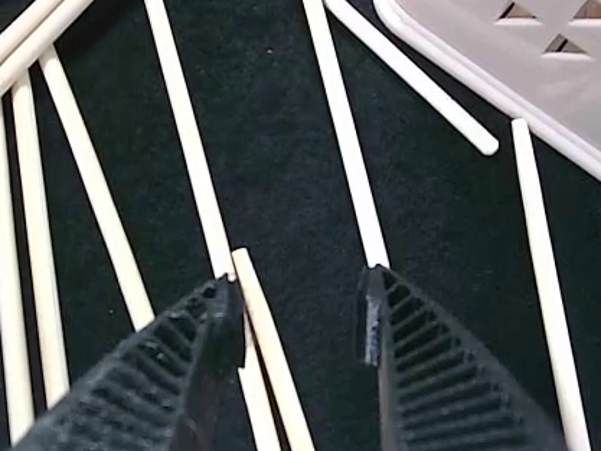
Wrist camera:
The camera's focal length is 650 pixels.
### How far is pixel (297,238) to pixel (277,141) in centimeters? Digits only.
3.0

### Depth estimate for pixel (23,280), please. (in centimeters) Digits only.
17.4

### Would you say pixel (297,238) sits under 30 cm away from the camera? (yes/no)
Yes

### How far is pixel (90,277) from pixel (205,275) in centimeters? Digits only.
3.1

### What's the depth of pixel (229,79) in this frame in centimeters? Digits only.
19.5

